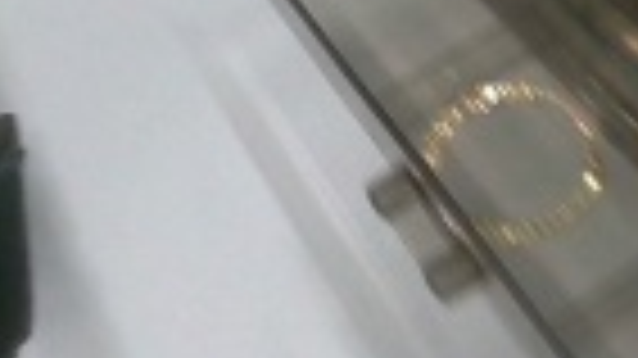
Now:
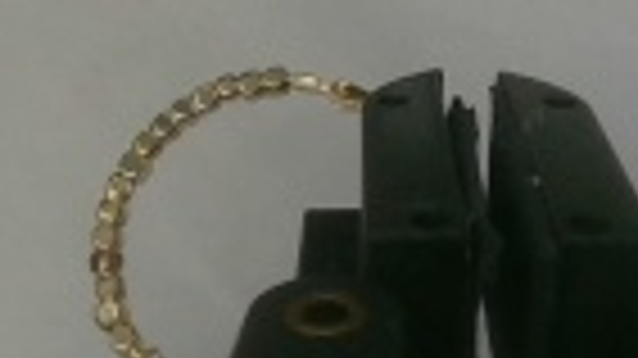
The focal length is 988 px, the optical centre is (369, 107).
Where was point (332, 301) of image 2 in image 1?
on the gripper
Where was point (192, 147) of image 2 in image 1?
out of view
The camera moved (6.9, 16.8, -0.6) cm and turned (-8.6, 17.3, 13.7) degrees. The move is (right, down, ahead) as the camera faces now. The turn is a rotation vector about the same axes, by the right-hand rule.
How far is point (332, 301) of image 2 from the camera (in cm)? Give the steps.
Match in image 1: it moves with the camera, so can't triangulate
Depth by eye ≈ 7.3 cm
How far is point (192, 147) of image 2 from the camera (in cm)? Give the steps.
Match in image 1: out of view, so can't triangulate
Depth by eye ≈ 18.0 cm
